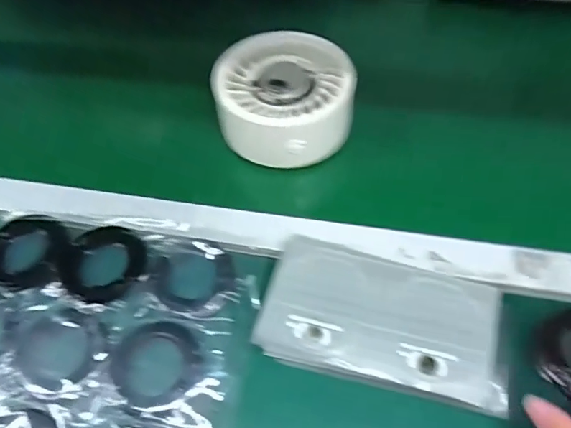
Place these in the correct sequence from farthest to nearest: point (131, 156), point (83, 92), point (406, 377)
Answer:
1. point (131, 156)
2. point (83, 92)
3. point (406, 377)

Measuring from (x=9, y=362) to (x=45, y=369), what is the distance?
35 mm

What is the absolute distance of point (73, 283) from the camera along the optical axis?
1.417 ft

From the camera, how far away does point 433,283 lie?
39.2 centimetres

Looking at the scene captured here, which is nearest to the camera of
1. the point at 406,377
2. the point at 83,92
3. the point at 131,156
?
the point at 406,377

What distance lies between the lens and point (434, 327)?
1.219 ft

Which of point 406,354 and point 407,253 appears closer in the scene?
point 406,354

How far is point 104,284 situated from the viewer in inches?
16.98

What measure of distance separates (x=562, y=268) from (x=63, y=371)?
435 mm

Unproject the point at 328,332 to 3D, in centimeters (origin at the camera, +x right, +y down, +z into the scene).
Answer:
(3.4, 9.3, 37.5)

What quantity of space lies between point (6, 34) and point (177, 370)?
1.023 metres

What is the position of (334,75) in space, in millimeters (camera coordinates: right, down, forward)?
(50, -141, 488)

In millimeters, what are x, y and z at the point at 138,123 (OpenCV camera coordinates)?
(-307, -191, 1000)

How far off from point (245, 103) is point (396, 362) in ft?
0.914

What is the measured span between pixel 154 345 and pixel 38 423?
0.334 ft

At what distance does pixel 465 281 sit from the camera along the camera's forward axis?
1.310 ft

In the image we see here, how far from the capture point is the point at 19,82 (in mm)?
837

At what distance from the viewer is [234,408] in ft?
1.223

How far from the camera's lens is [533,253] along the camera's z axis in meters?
0.441

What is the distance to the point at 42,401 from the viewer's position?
37.8 centimetres

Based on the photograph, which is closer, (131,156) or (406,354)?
(406,354)

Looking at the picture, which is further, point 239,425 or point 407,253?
point 407,253

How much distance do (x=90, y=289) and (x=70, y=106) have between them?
0.596 metres
